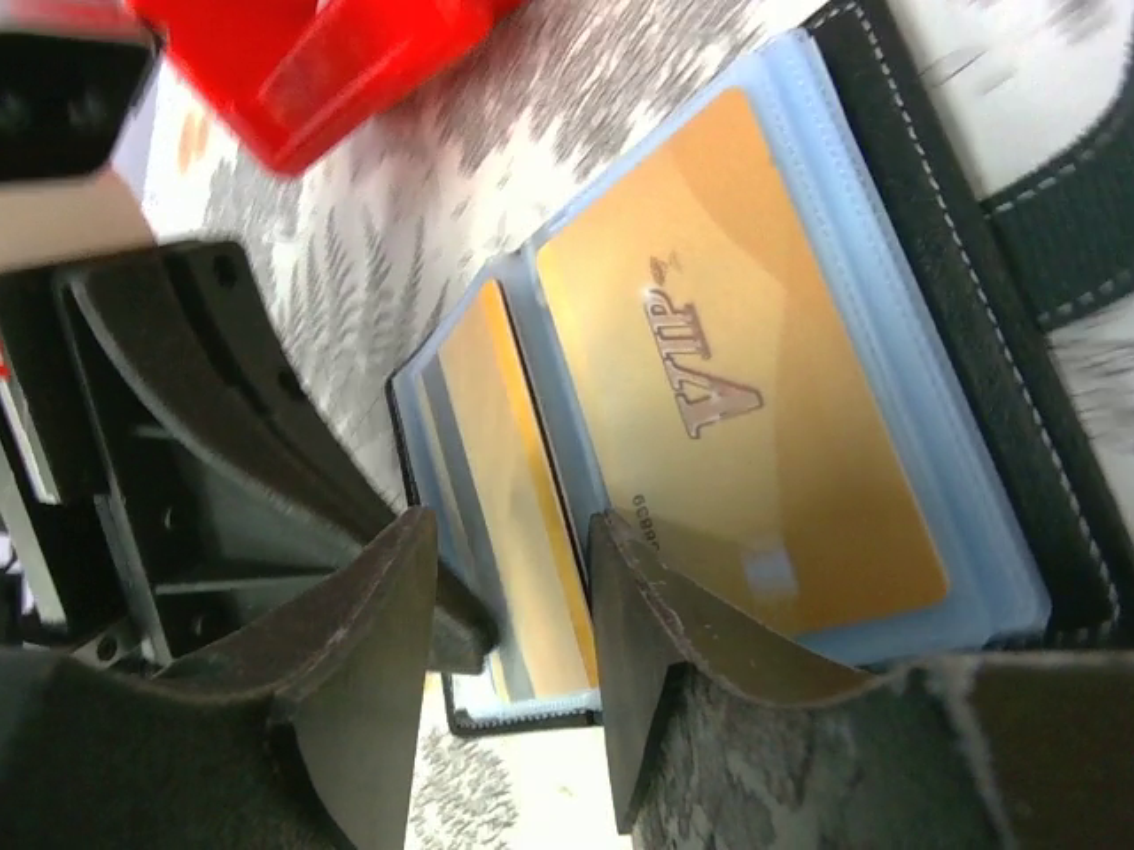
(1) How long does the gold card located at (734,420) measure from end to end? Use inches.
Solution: 3.4
